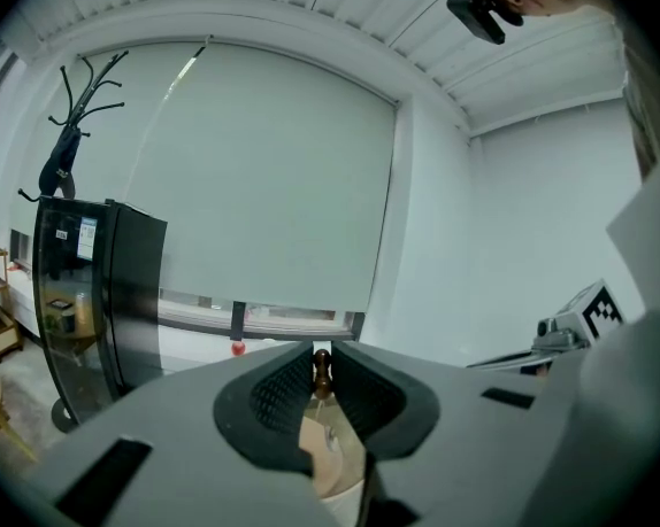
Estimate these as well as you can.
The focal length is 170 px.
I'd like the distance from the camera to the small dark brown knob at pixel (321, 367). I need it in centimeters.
10.4
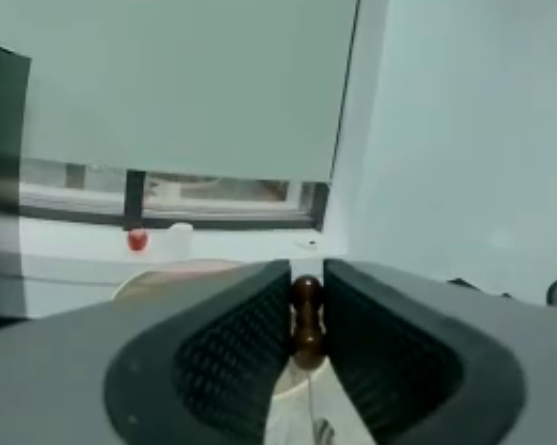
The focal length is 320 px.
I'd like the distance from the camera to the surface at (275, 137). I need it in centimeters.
140.2
